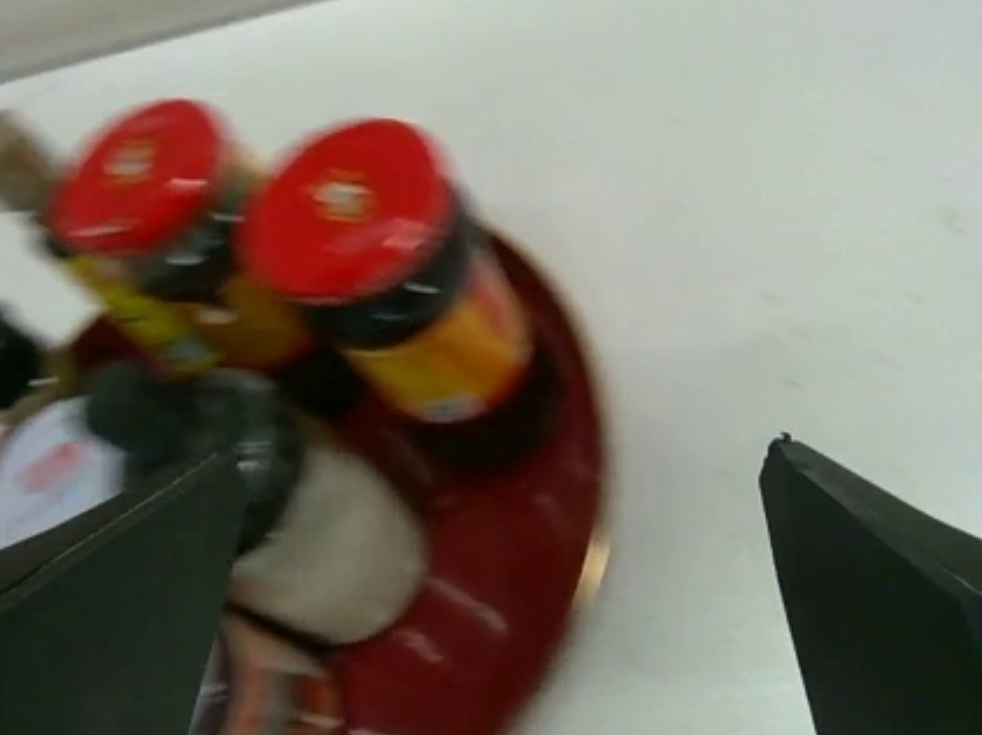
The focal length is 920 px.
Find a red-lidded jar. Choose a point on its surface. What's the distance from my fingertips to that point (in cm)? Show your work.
Where the fingertips would meet: at (499, 468), depth ≈ 14.9 cm
Red-lidded jar: at (364, 236), depth ≈ 25.7 cm
Ahead = object depth - fingertip depth = 25.7 - 14.9 = 10.8 cm
Right of the fingertips ≈ -4.1 cm
Down from the fingertips ≈ -5.1 cm
Straight-line distance = sqrt(ahead^2 + right^2 + down^2) = sqrt(10.8^2 + (-4.1)^2 + (-5.1)^2) = 12.6 cm
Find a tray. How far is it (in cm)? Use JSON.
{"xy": [445, 680], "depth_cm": 32.9}
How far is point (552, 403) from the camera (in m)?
0.349
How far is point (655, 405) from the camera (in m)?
0.365
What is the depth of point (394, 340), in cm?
27.5
